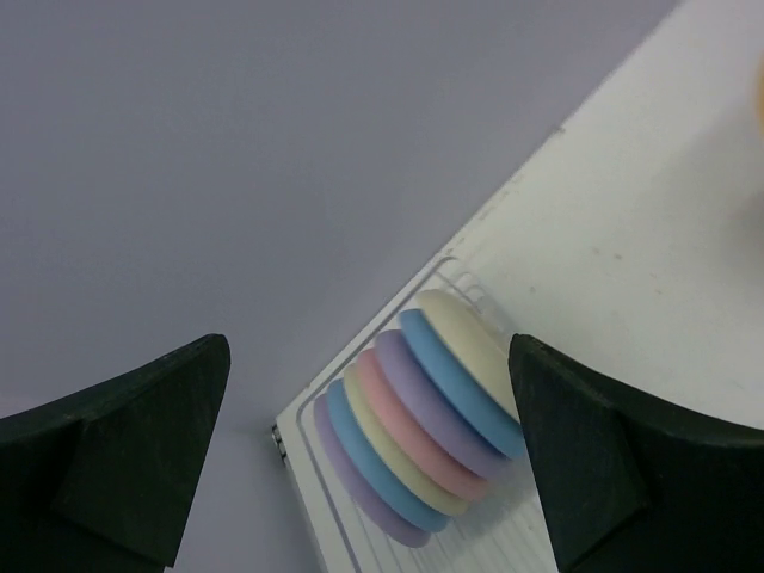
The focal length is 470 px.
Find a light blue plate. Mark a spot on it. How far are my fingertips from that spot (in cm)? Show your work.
Where the fingertips would meet: pixel (366, 344), depth ≈ 14.9 cm
Light blue plate: pixel (367, 462), depth ≈ 43.2 cm
Forward = object depth − fingertip depth = 43.2 − 14.9 = 28.3 cm
Right of the fingertips ≈ -1.1 cm
Down from the fingertips ≈ 14.1 cm
Distance = √(forward² + right² + down²) = √(28.3² + (-1.1)² + 14.1²) = 31.6 cm
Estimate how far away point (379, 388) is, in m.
0.445
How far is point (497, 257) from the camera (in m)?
0.651
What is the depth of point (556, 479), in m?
0.109
